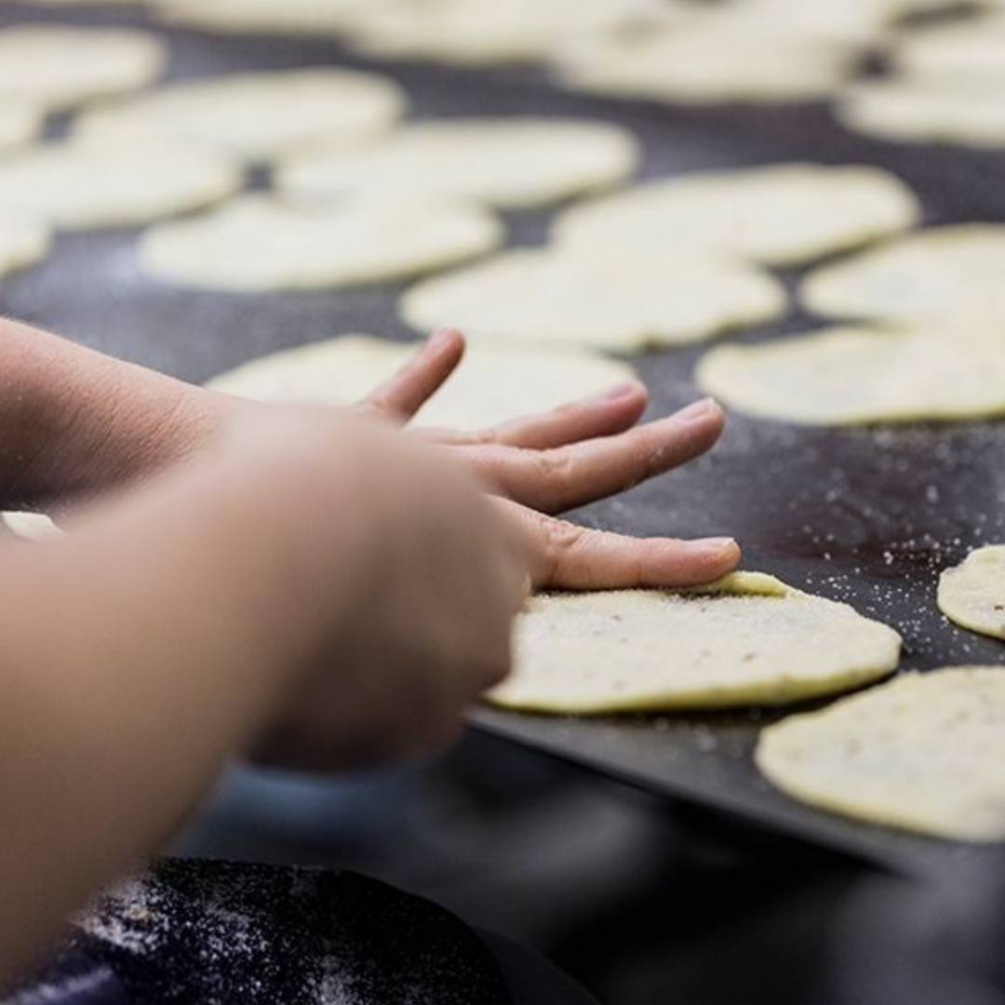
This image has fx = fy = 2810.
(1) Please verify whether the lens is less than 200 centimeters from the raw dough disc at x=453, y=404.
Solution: yes
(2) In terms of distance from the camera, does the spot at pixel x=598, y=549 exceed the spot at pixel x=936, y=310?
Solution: no
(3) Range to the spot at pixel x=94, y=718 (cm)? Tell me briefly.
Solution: The spot at pixel x=94, y=718 sits 56.1 centimeters from the camera.
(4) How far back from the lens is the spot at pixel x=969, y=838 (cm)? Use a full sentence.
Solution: In this image, the depth of the spot at pixel x=969, y=838 is roughly 68.1 centimeters.
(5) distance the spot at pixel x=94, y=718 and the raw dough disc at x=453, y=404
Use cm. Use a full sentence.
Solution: A straight line from the spot at pixel x=94, y=718 to the raw dough disc at x=453, y=404 would be 40.8 centimeters long.
